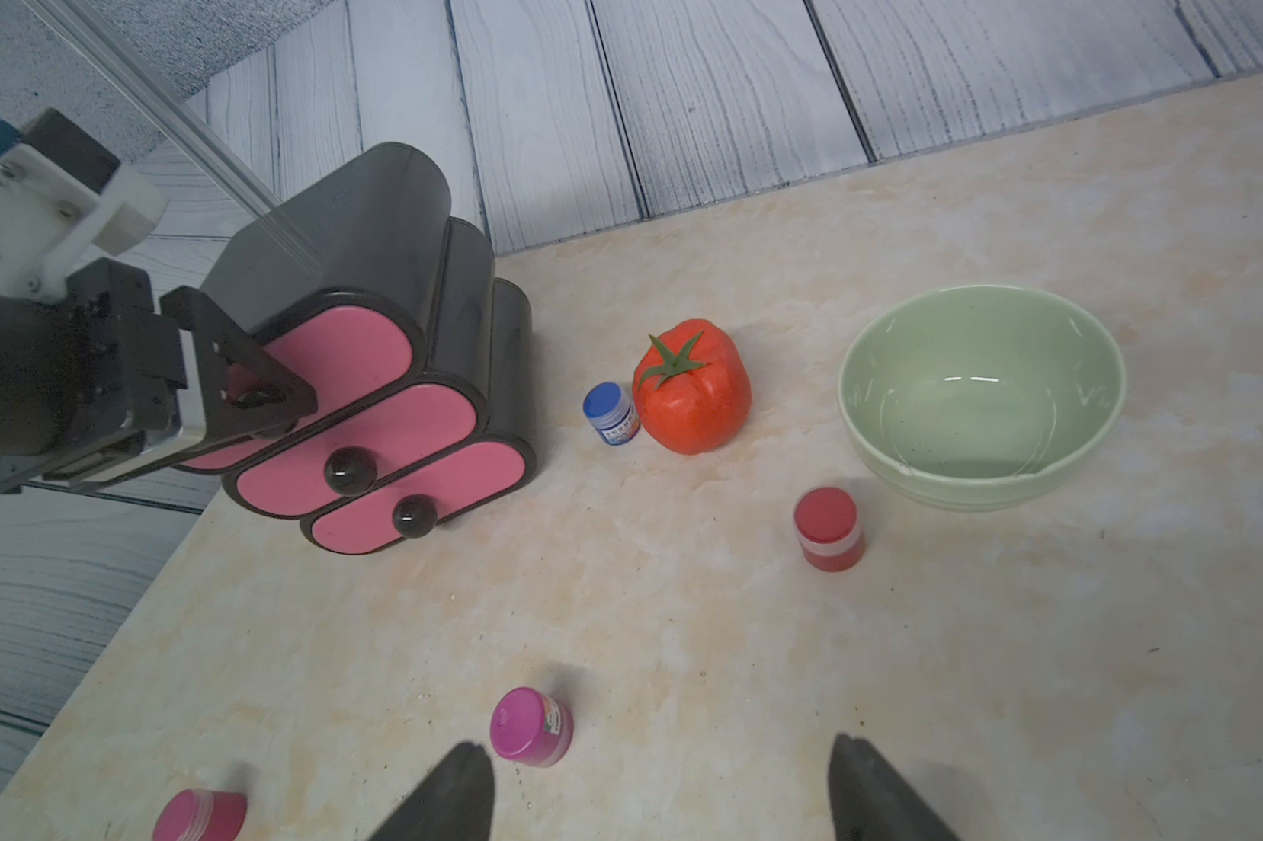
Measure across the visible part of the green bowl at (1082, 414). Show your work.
Actual size ≈ 11.0 cm
Edges: (949, 289), (1020, 502)
Size in the image = √((1020 - 949)² + (502 - 289)²) = 225 px
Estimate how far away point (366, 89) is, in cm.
53.9
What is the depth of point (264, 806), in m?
0.336
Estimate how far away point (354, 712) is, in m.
0.348
